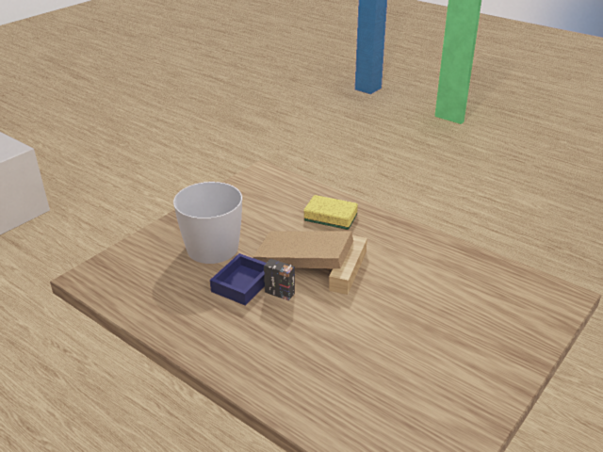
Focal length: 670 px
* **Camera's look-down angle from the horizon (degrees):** 34°
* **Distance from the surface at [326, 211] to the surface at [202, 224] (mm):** 269 mm
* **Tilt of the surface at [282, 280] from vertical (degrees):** 0°
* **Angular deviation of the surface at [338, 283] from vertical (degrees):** 1°
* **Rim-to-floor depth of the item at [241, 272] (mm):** 20 mm
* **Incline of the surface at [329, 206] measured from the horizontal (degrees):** 0°
